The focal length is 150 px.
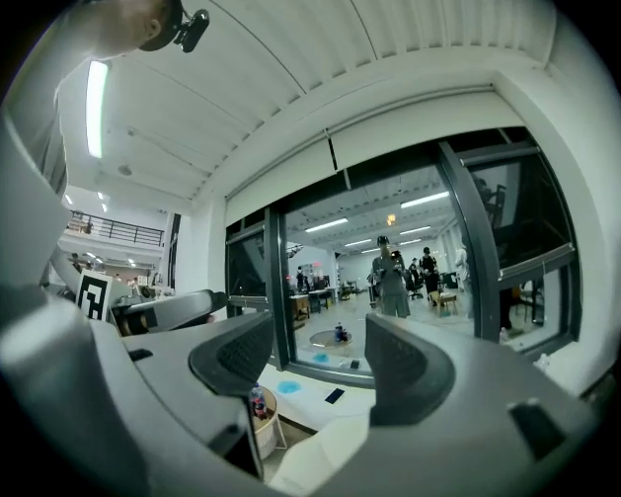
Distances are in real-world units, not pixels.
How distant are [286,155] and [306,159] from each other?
0.272 m

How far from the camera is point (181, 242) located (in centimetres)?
281.1

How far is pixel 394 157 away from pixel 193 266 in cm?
302.4

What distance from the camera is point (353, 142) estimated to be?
1020mm

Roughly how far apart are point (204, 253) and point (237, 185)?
103.3 centimetres

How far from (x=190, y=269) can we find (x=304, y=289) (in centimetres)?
337.5

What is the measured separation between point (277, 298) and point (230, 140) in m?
1.867

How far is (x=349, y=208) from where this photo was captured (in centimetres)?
356.0

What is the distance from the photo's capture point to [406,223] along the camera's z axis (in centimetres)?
396.4

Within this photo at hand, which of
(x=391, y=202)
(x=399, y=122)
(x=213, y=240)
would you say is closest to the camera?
(x=399, y=122)

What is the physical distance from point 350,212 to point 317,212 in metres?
0.840

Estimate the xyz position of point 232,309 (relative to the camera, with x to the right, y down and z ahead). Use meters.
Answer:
(-1.065, 0.840, 1.845)

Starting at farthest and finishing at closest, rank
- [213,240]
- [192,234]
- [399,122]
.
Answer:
[192,234], [213,240], [399,122]

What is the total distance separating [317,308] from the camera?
4.884 m

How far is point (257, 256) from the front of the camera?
1.656 meters

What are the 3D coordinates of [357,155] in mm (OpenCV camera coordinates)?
(358, -706, 990)

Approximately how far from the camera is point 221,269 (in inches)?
73.21

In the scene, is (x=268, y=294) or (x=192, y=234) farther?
(x=192, y=234)

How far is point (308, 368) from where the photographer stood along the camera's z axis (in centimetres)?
117.9

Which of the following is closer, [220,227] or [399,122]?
[399,122]

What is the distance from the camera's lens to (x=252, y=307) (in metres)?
1.534

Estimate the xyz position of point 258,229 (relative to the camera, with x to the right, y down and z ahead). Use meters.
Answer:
(-0.574, -0.203, 1.581)

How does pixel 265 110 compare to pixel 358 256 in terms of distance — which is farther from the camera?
pixel 358 256
